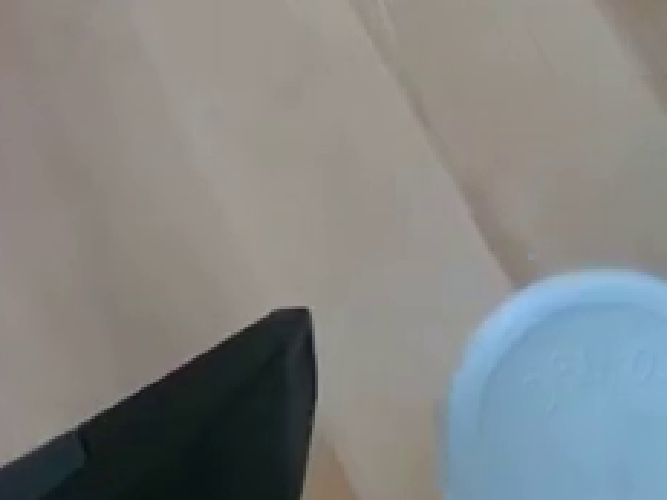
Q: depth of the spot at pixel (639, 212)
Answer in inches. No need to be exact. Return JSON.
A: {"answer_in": 7}
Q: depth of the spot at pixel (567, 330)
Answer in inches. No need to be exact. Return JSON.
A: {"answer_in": 4}
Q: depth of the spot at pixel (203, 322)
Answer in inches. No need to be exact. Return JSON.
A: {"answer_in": 7}
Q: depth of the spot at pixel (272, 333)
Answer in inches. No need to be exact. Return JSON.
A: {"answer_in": 4}
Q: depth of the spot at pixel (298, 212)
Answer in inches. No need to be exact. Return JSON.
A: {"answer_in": 7}
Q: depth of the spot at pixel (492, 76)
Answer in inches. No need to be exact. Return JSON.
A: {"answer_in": 7}
